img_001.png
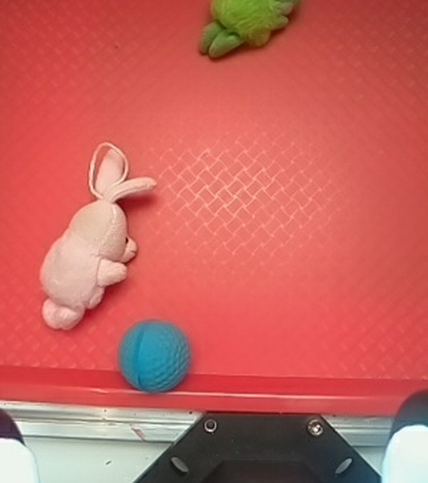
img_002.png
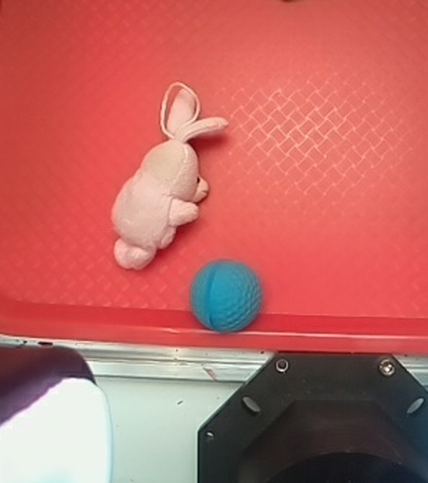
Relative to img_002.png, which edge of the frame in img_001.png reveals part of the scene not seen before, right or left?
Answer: Right.
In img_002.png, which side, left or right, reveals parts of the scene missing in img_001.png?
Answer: Left.
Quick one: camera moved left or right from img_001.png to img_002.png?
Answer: Left.
